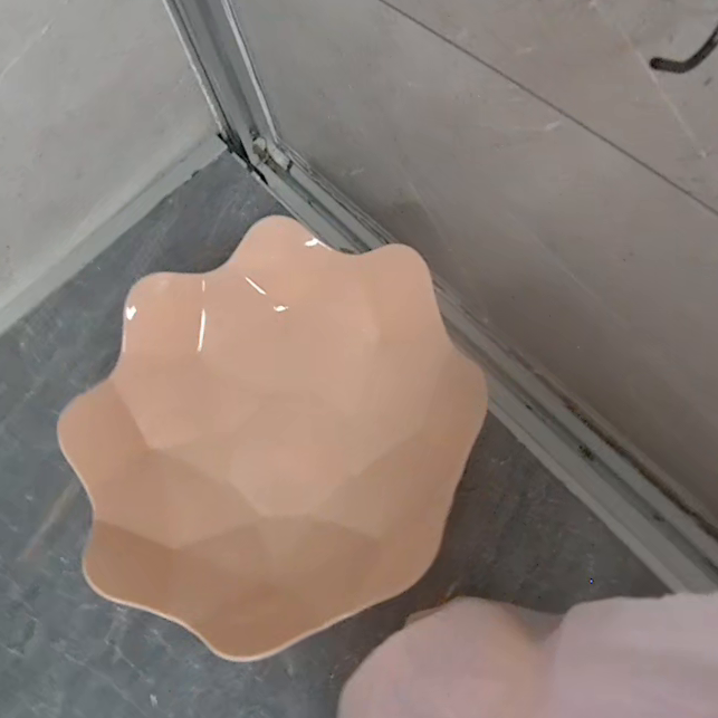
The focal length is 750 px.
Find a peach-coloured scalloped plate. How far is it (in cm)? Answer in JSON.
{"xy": [265, 446], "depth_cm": 49.2}
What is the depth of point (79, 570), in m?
0.490
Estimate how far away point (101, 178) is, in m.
0.610
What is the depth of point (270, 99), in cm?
61.3
